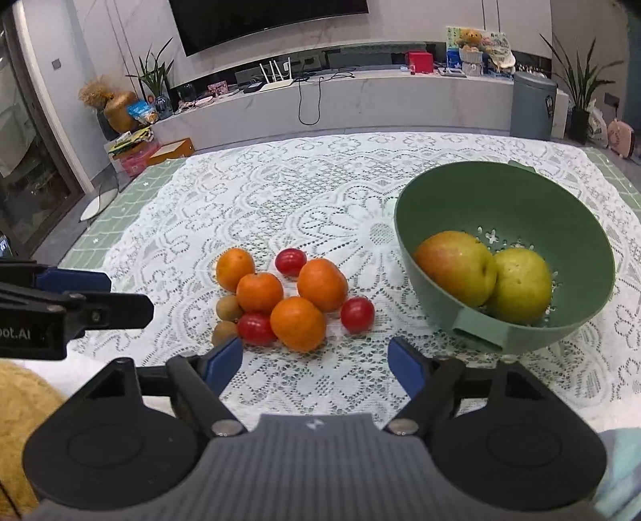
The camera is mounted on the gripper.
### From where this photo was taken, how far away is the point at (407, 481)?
In camera coordinates, the point at (407, 481) has a depth of 3.7 cm.

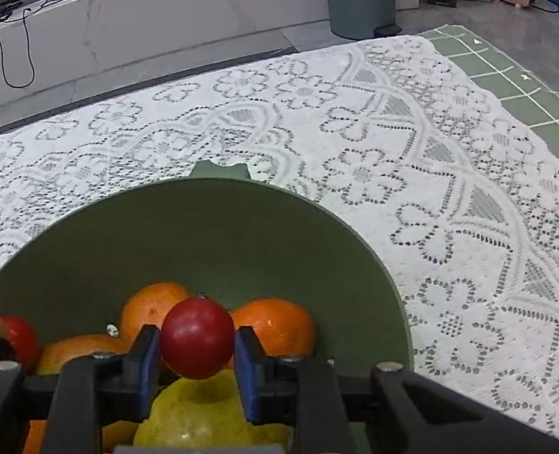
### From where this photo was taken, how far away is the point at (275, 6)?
In camera coordinates, the point at (275, 6) has a depth of 156.3 cm.

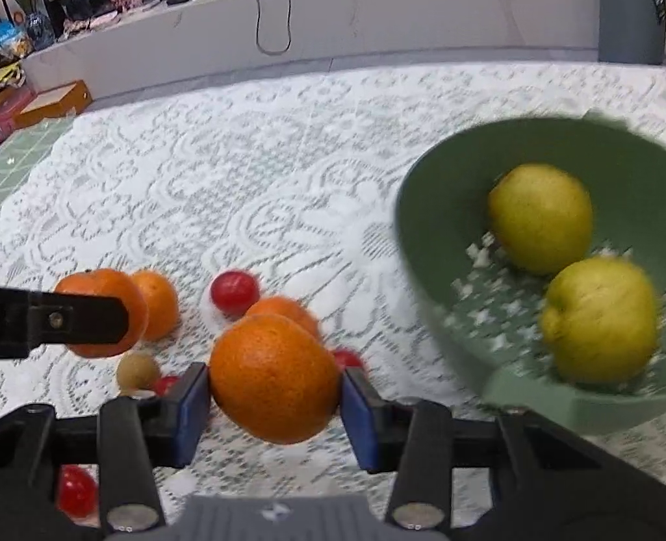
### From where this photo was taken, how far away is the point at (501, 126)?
In camera coordinates, the point at (501, 126) has a depth of 28.0 cm.

